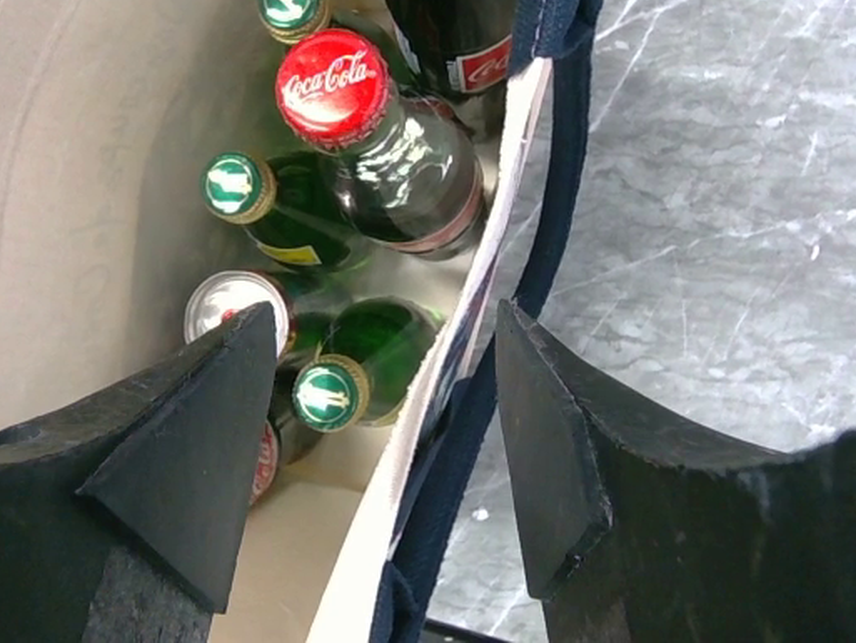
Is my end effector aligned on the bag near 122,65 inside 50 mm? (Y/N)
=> N
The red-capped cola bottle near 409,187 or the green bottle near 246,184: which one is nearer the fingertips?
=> the red-capped cola bottle
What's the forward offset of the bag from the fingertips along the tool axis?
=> 134 mm
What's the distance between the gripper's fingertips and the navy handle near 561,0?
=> 93 mm
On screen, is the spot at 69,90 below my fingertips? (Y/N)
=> N
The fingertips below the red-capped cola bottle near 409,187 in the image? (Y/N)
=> Y
